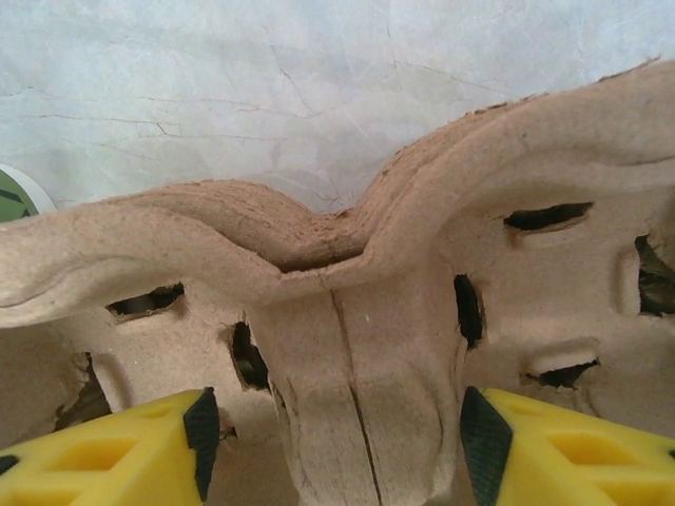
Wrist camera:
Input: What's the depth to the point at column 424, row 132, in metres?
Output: Its depth is about 0.163 metres.
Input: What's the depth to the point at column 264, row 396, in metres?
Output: Its depth is about 0.119 metres.
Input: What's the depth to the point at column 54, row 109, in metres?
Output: Its depth is about 0.167 metres.
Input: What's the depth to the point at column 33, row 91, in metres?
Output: Its depth is about 0.166 metres.
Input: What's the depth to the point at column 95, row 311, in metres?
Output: Its depth is about 0.111 metres.
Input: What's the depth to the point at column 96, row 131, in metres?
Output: Its depth is about 0.168 metres.
